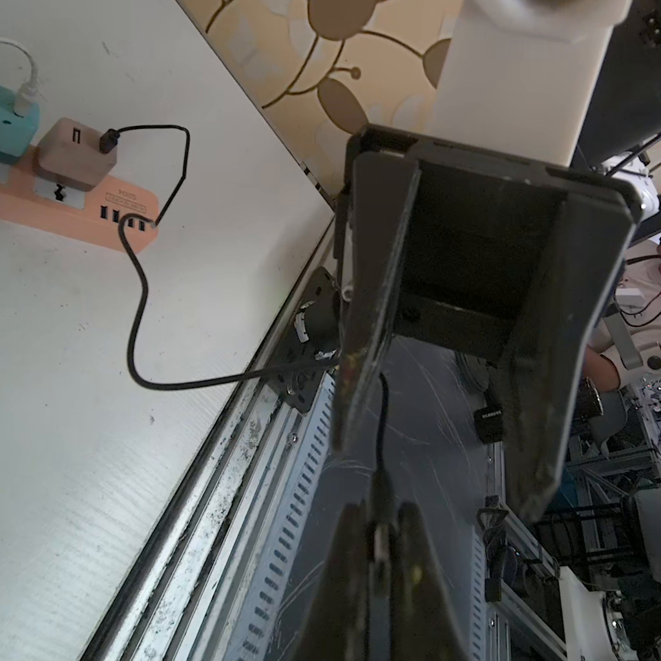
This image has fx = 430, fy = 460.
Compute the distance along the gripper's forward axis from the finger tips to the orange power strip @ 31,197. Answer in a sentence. The forward offset of the orange power strip @ 31,197 from the gripper's fingertips along the gripper's pointing direction is 24.8 cm.
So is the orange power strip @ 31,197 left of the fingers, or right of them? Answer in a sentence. The orange power strip @ 31,197 is positioned to the gripper's left.
